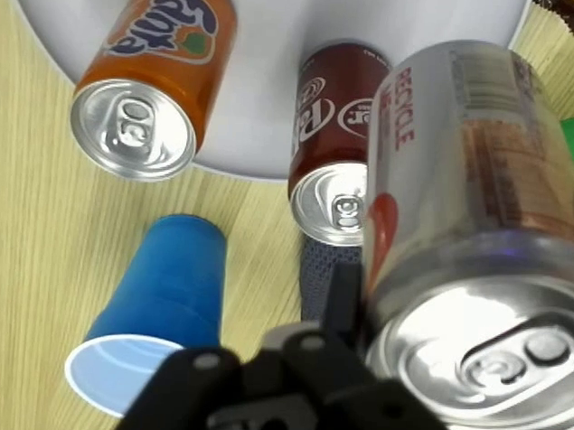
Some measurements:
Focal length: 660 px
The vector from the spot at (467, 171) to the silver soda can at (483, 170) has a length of 0.3 centimetres.
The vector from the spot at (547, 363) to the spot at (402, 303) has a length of 3.3 centimetres.
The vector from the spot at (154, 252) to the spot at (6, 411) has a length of 32.9 centimetres.
